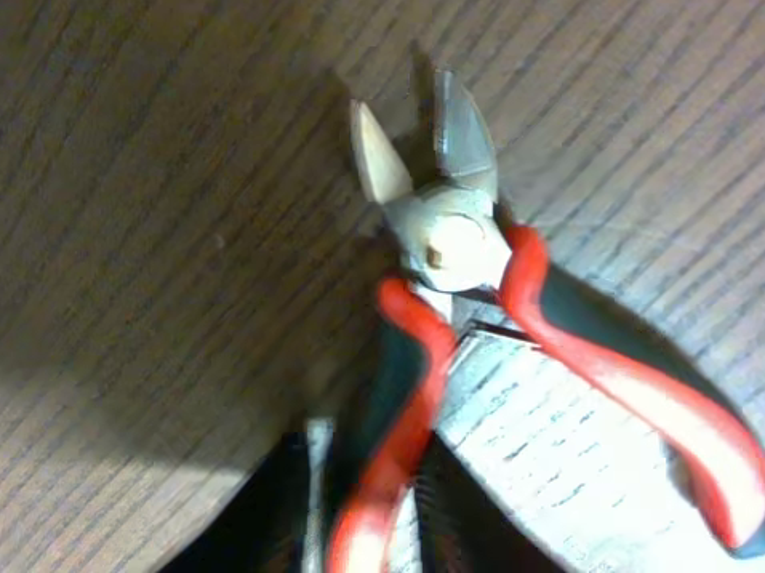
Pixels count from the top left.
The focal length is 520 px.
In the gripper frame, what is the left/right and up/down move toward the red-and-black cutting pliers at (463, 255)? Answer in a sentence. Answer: The offset is 1.6 cm to the right and 4.4 cm up.
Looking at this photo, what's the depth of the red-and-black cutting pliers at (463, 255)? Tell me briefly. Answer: I'd estimate 7.4 cm.
